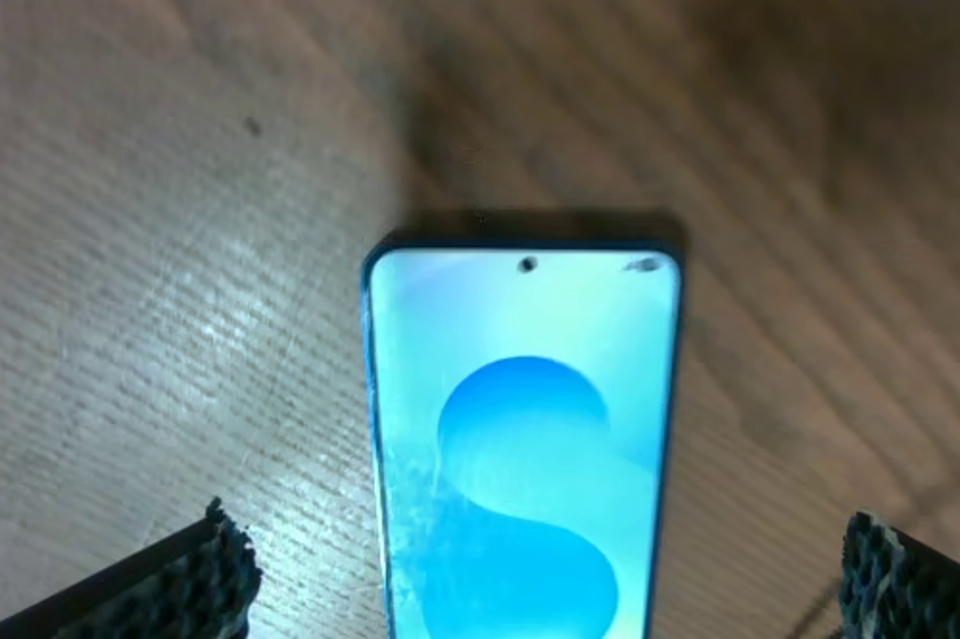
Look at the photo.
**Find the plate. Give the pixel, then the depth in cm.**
no plate in this image

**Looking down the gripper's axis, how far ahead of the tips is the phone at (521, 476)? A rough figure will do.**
6 centimetres

